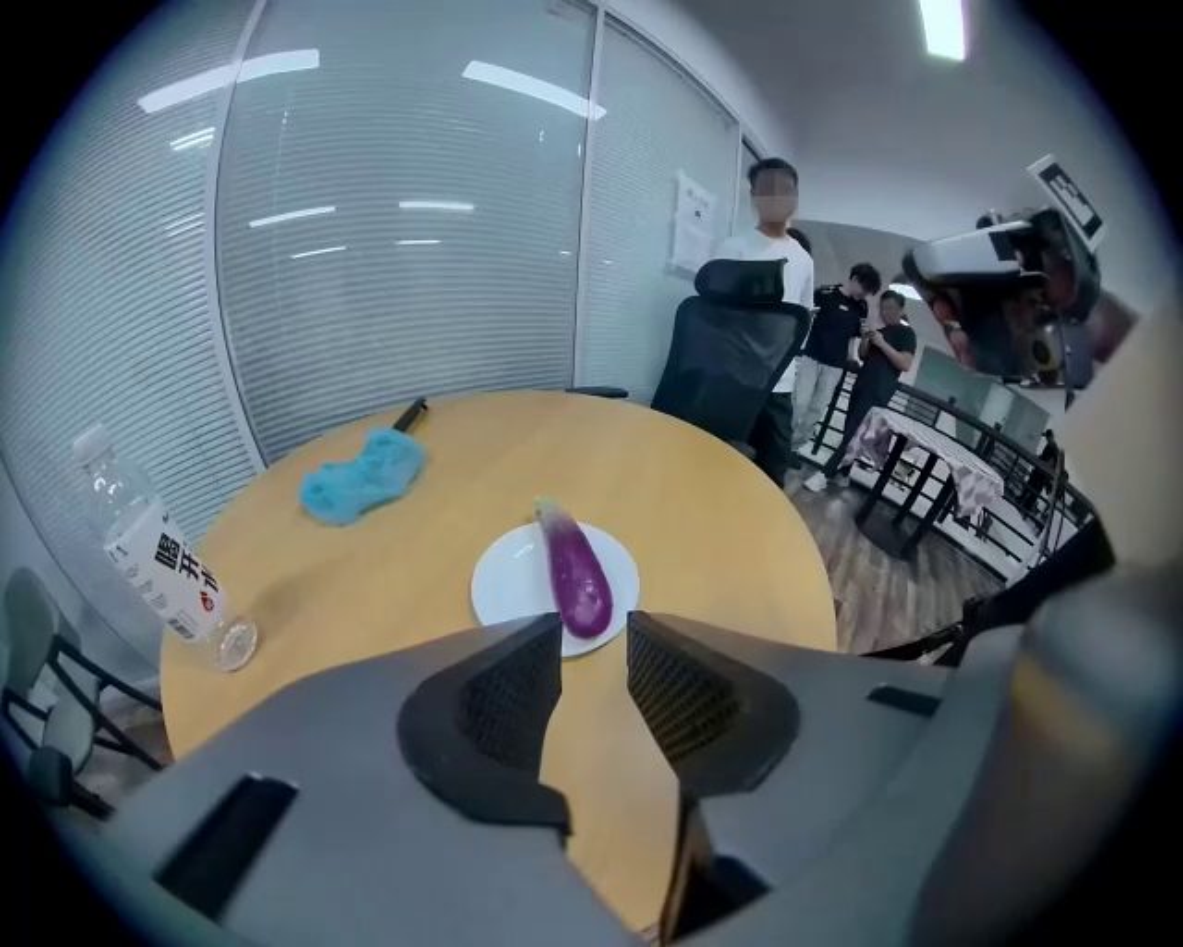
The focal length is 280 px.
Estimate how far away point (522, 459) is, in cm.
44.7
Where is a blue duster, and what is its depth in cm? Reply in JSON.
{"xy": [361, 476], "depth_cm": 32.3}
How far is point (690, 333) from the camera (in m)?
0.922
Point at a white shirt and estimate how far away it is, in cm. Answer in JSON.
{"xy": [766, 243], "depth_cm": 80.7}
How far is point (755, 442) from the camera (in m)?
1.150
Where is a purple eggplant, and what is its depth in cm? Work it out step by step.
Pixel: (577, 574)
Endpoints: (549, 577), (598, 561)
Size in pixels = sqrt((598 - 549)**2 + (577 - 561)**2) = 52 px
Actual size ~ 4.1 cm
Depth = focal length * actual size / size in pixels = 280 * 4.1 / 52 = 22.1 cm
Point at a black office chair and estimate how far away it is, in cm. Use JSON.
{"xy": [731, 361], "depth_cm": 80.3}
